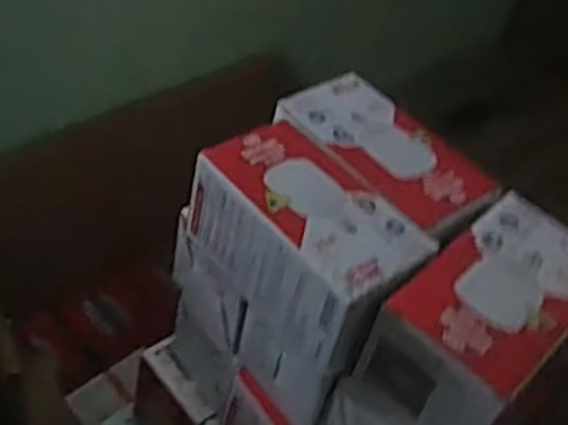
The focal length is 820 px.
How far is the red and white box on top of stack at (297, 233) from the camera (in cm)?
56.0
